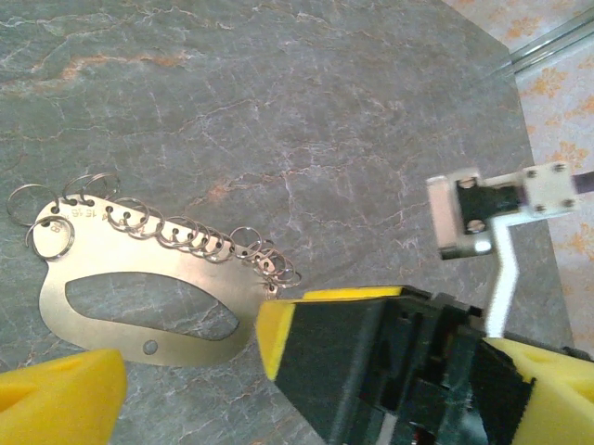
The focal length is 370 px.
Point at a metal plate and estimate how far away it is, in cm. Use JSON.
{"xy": [102, 249], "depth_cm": 20.6}
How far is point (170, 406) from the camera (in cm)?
20.9
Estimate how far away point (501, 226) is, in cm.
14.7
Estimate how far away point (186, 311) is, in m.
0.226
